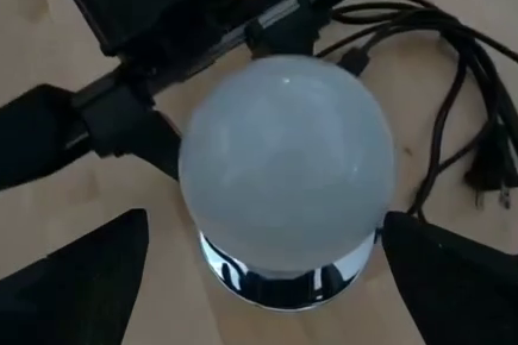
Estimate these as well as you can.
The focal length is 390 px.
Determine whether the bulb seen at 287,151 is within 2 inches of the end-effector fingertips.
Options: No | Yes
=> Yes
